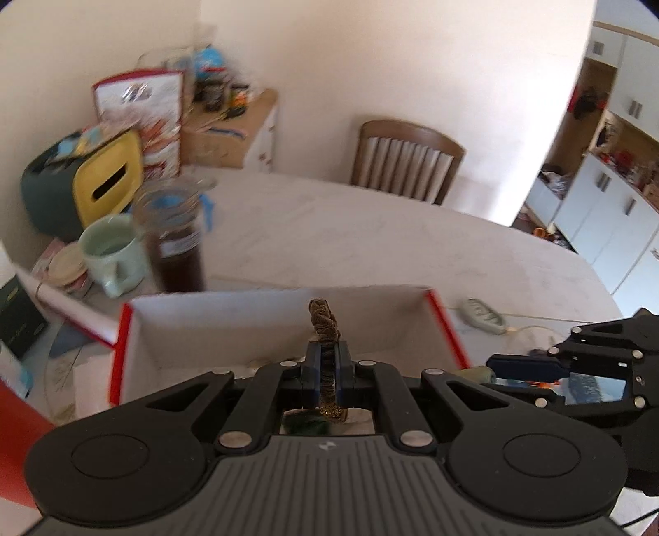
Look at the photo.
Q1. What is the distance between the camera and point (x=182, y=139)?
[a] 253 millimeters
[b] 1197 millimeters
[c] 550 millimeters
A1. c

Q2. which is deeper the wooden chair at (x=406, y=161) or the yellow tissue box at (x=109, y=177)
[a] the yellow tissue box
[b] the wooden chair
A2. b

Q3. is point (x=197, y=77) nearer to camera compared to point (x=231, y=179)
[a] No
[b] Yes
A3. a

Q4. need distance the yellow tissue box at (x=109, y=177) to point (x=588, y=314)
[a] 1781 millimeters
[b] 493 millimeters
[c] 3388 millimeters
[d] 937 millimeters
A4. d

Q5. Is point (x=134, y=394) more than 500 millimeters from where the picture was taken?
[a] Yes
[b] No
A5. b

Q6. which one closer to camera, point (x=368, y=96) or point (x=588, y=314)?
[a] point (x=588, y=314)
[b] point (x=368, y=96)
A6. a

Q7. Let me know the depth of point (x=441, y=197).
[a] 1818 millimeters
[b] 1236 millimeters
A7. b

